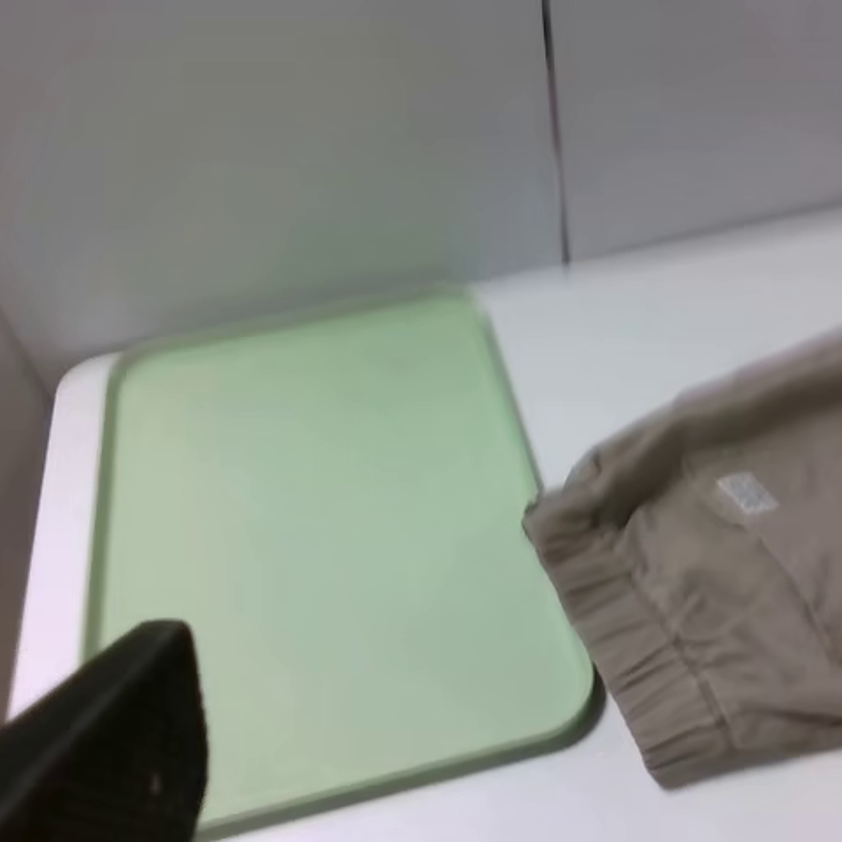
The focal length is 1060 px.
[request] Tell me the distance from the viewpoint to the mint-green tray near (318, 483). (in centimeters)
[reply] 64.2 cm.
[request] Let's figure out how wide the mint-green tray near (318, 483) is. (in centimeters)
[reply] 24.9 cm.
